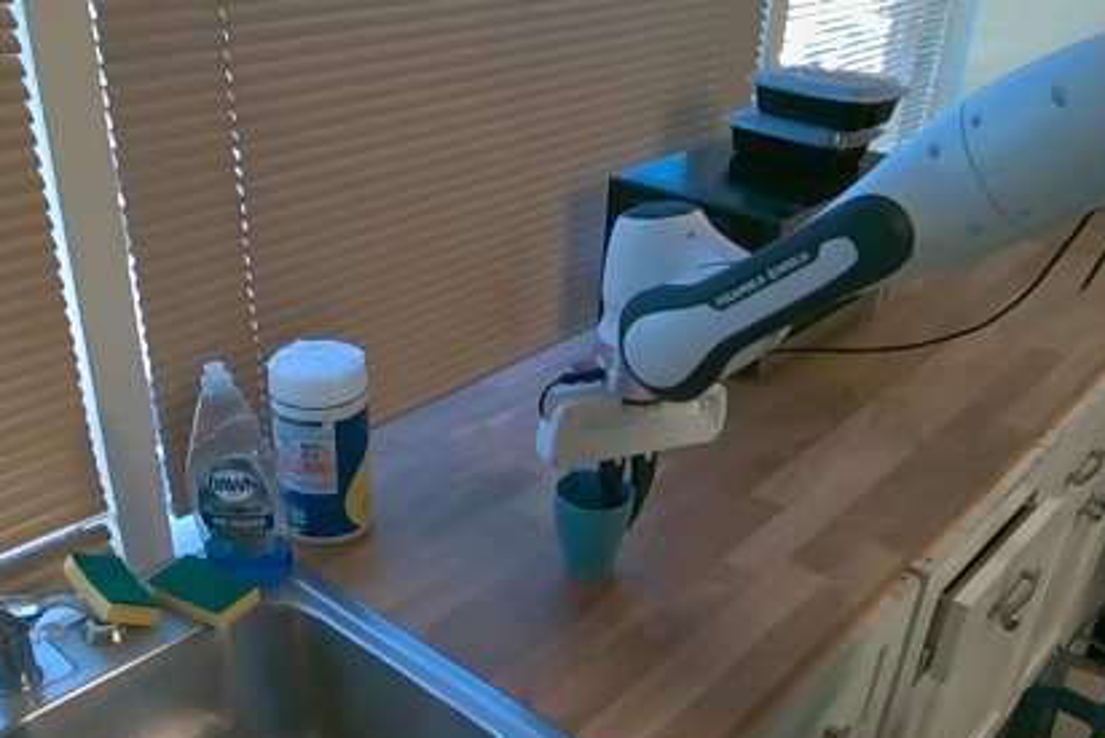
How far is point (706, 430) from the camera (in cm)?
110.5
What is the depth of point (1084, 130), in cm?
67.5
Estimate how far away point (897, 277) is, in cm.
78.0
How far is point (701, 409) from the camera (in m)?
1.089
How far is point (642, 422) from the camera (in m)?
1.075
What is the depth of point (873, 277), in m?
0.771
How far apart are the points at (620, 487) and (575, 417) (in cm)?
11.5
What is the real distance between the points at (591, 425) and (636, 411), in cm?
4.9
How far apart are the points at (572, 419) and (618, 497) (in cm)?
12.4
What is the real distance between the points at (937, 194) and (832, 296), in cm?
9.5
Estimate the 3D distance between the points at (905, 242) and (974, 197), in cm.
5.0
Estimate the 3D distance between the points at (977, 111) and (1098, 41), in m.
0.075
